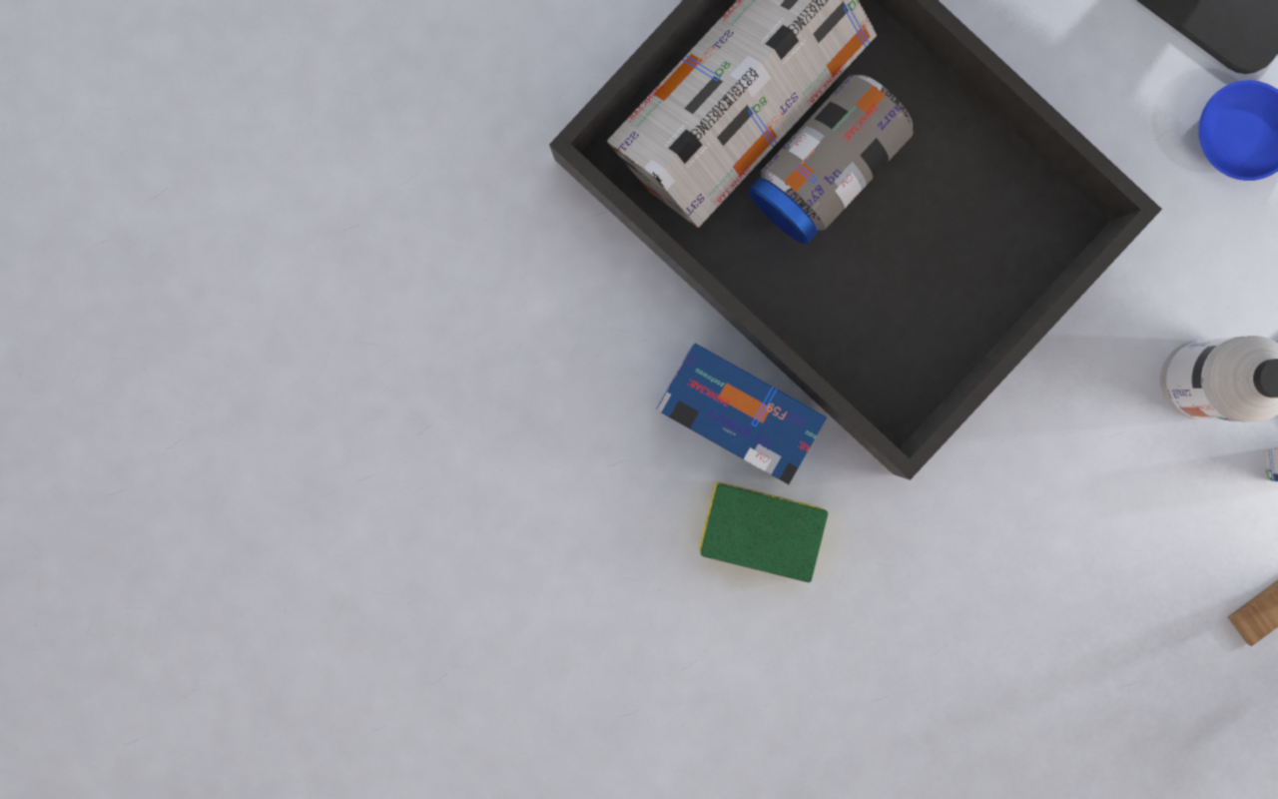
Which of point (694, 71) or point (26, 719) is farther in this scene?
point (26, 719)

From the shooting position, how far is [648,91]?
3.865 feet

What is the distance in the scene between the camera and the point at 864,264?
1179mm

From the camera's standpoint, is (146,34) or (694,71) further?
(146,34)

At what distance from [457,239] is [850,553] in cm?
43.5

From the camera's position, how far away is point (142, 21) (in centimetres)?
118.1

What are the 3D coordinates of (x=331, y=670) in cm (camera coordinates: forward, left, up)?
(118.4, 26.6, -23.5)

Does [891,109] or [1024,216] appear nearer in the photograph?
[891,109]

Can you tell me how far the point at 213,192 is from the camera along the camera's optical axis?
118.2 centimetres

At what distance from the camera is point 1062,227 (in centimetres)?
117.9

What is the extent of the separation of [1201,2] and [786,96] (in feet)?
1.245

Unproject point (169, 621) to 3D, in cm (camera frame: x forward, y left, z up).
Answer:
(118.4, 40.7, -19.3)

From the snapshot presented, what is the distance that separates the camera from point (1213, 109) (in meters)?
1.172

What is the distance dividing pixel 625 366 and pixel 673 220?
0.132 m

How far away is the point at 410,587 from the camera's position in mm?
1184

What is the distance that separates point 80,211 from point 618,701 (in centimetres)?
63.0

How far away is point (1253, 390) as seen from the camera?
1.051 meters
